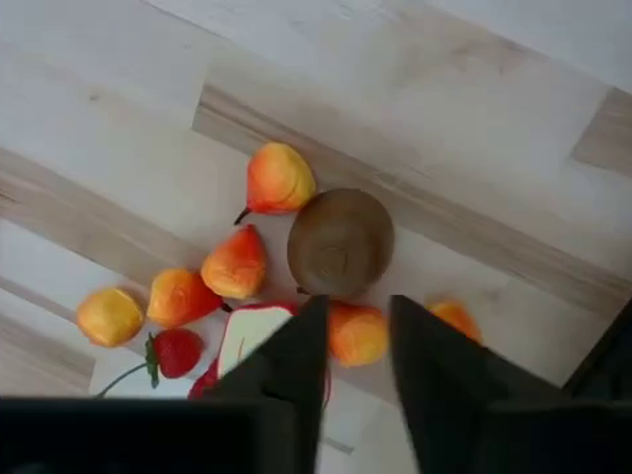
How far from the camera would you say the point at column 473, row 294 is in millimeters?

201

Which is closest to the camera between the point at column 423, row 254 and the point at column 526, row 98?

point at column 526, row 98

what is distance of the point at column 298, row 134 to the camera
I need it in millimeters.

194

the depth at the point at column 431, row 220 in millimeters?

195

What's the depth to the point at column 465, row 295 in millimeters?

202

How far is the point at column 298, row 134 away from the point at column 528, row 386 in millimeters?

154

